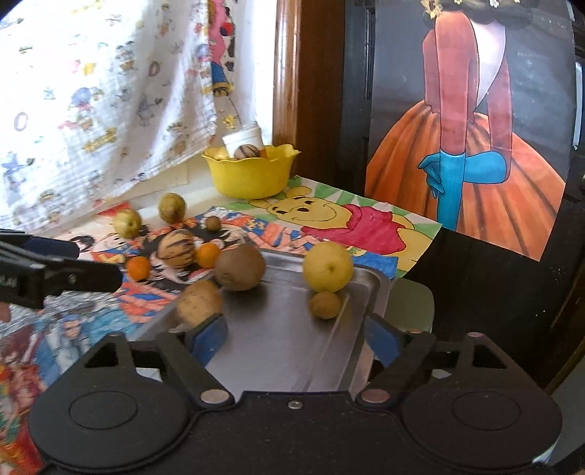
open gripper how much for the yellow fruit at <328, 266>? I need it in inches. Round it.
About 2 in.

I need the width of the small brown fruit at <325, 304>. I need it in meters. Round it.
About 0.03 m.

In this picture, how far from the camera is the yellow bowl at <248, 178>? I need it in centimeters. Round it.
About 51 cm.

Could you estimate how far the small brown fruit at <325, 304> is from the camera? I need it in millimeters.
About 254 mm.

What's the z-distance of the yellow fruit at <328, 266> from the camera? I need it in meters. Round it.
About 0.26 m.

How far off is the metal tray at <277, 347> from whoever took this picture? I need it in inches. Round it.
About 9 in.

